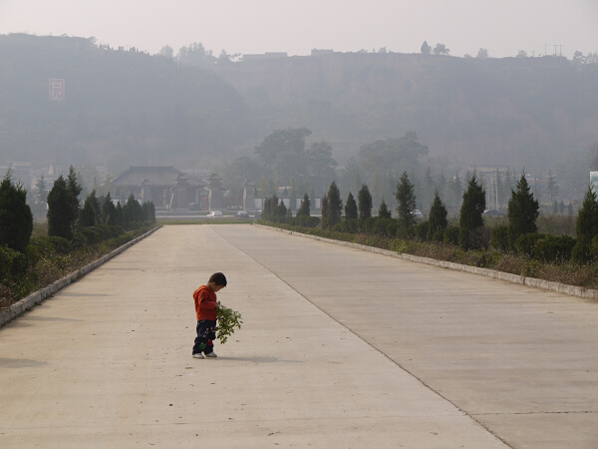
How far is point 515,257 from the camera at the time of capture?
2183 cm

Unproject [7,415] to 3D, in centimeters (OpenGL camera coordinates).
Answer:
(-245, -161, -735)

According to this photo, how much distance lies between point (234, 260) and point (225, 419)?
21.7m

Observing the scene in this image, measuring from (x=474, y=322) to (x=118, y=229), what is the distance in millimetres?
35394

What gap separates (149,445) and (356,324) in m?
6.78

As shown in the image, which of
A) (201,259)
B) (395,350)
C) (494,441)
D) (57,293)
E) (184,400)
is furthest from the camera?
(201,259)

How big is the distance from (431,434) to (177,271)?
17927 millimetres

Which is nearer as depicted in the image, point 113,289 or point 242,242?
point 113,289

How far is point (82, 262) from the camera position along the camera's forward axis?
976 inches

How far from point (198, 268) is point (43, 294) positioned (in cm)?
858

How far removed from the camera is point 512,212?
77.0 feet

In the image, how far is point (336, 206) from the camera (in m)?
54.2

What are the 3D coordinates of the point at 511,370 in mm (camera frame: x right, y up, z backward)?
(2238, -1536, -9180)

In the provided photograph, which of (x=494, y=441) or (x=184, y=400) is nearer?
(x=494, y=441)

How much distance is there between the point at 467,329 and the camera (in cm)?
1225

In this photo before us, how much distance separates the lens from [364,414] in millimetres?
7293

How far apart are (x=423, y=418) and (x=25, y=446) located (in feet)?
10.2

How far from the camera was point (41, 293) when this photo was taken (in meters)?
16.6

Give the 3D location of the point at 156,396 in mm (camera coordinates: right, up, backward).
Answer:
(-1313, -1590, -8070)

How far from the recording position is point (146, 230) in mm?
63844

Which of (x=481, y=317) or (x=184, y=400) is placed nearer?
(x=184, y=400)

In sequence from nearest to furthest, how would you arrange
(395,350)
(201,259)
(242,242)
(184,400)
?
(184,400), (395,350), (201,259), (242,242)

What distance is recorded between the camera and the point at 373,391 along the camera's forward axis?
26.9 ft
